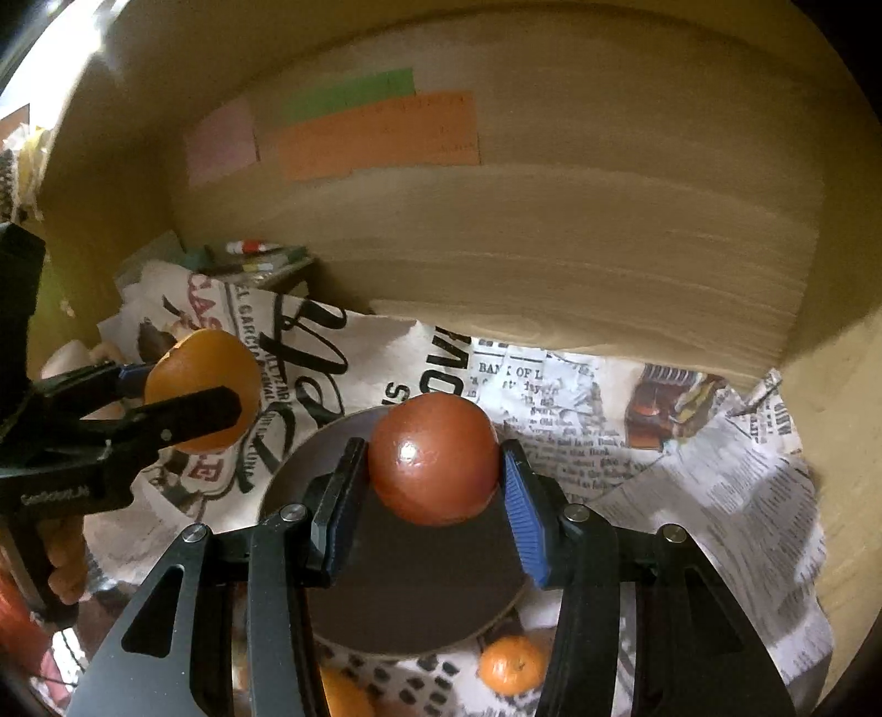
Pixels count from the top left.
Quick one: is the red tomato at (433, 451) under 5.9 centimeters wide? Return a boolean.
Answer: True
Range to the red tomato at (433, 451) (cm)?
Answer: I'd say 10.1 centimeters.
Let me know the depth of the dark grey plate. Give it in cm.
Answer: Approximately 17.3 centimeters.
